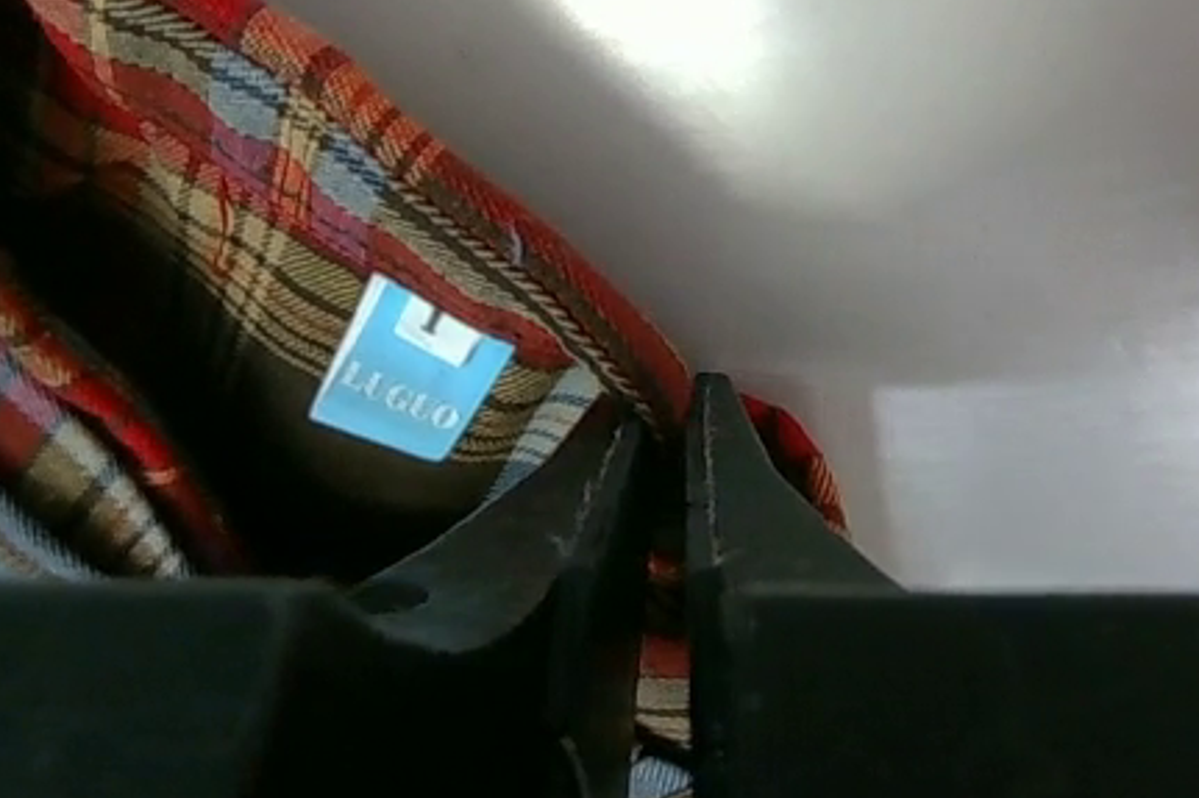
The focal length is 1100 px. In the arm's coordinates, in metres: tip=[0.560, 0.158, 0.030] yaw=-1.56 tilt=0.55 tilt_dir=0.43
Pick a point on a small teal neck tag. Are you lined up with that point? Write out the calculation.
Small teal neck tag: pixel (407, 379)
Where the gripper would land: (671, 398)
Gap right in the picture ≈ -0.036 m
Gap up in the picture ≈ 0.002 m
Picture right, in the arm's axes = (cos(yaw), sin(yaw)) = (cos(-1.56), sin(-1.56)) = (0.011, -1.000)
Picture up, in the arm's axes = (-sin(yaw), cos(yaw)) = (1.000, 0.011)
Move = gap right * picture right + gap up * picture up = -0.036 * (0.011, -1.000) + 0.002 * (1.000, 0.011) = (0.002, 0.036) m
Goal = tip + move = (0.560, 0.158) + (0.002, 0.036) = (0.562, 0.194) m
Distance to move = sqrt(0.002^2 + 0.036^2) = 0.036 m
Lined up (within 0.02 m)? 0.036 >= 0.02, so no
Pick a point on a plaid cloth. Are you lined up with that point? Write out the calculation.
Plaid cloth: pixel (112, 148)
Where the gripper would land: (671, 398)
Gap right in the picture ≈ -0.078 m
Gap up in the picture ≈ 0.032 m
Picture right, in the arm's axes = (cos(yaw), sin(yaw)) = (cos(-1.56), sin(-1.56)) = (0.011, -1.000)
Picture up, in the arm's axes = (-sin(yaw), cos(yaw)) = (1.000, 0.011)
Move = gap right * picture right + gap up * picture up = -0.078 * (0.011, -1.000) + 0.032 * (1.000, 0.011) = (0.031, 0.078) m
Goal = tip + move = (0.560, 0.158) + (0.031, 0.078) = (0.591, 0.236) m
Distance to move = sqrt(0.031^2 + 0.078^2) = 0.084 m
Lined up (within 0.02 m)? 0.084 >= 0.02, so no
